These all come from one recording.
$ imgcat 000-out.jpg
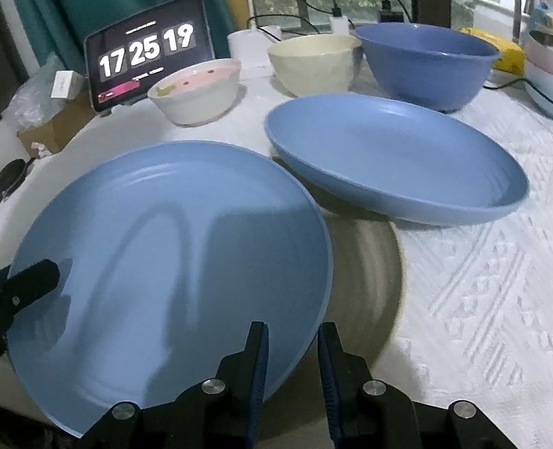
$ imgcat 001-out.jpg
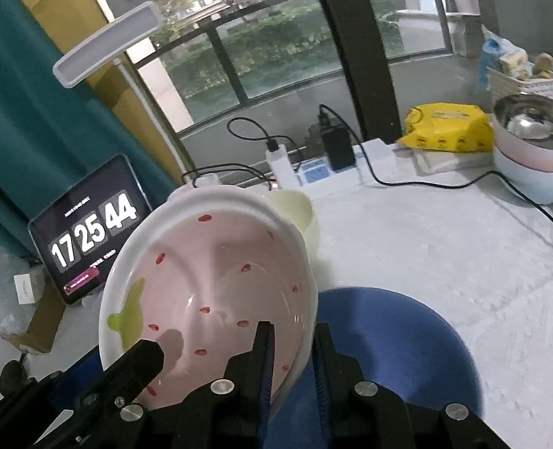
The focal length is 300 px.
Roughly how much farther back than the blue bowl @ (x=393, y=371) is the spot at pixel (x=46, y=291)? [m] 0.251
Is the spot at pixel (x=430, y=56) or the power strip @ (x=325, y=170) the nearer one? power strip @ (x=325, y=170)
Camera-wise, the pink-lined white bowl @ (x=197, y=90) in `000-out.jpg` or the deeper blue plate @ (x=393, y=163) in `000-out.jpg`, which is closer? deeper blue plate
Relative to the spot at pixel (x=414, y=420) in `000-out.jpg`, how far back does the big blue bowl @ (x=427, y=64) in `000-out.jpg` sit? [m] 0.158
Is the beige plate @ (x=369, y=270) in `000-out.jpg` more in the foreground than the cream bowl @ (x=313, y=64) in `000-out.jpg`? Yes
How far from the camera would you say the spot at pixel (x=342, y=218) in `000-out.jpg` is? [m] 0.184
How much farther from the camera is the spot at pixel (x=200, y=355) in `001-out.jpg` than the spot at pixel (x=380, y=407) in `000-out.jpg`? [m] 0.096
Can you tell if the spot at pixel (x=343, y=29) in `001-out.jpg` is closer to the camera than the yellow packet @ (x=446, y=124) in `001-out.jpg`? No
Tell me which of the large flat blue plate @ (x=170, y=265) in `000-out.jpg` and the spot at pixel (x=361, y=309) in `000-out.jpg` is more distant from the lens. large flat blue plate @ (x=170, y=265) in `000-out.jpg`
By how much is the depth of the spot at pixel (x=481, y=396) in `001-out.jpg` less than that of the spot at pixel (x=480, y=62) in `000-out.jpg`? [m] 0.086
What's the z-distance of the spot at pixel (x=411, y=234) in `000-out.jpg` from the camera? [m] 0.179
